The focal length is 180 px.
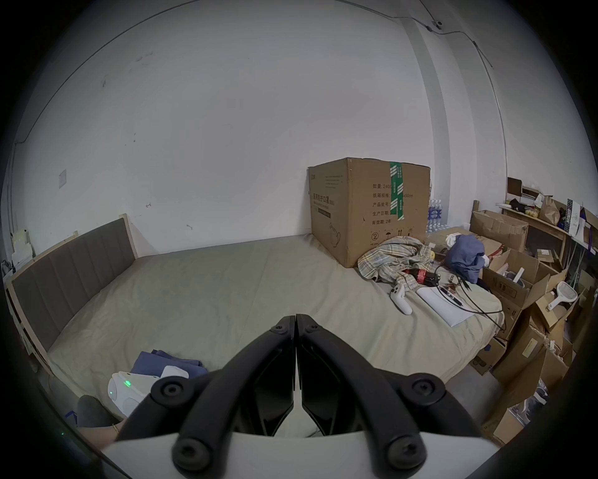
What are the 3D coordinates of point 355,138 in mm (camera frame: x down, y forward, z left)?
(-796, 1203, -444)

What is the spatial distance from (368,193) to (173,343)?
35.78 inches

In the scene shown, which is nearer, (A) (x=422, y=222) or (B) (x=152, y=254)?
(A) (x=422, y=222)

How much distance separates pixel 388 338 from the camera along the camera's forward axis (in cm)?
39.9

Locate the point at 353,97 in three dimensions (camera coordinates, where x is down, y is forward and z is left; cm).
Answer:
(-114.1, 108.1, -43.4)

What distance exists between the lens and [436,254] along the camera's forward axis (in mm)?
773

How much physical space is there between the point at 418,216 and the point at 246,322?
94.4 centimetres

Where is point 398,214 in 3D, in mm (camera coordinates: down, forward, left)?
(-126, 773, -482)

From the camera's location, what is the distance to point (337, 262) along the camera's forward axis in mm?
869

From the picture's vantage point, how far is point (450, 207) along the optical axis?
55.89 inches

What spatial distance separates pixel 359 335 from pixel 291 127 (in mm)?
1262

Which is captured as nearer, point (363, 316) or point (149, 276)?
point (363, 316)

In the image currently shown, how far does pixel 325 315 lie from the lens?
51.9cm

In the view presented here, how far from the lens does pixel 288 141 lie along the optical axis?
1118 millimetres

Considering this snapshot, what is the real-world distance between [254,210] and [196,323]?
88.6 cm

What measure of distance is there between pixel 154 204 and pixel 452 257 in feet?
6.23

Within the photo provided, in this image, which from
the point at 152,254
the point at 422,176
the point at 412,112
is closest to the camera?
the point at 422,176

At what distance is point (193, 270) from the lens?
84.6cm

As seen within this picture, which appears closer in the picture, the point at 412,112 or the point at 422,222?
the point at 422,222

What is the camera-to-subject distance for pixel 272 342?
0.07 meters

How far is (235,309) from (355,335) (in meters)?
0.40

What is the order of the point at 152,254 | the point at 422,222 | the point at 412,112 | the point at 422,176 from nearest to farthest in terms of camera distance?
the point at 422,176
the point at 422,222
the point at 152,254
the point at 412,112

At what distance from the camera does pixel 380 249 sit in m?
0.74
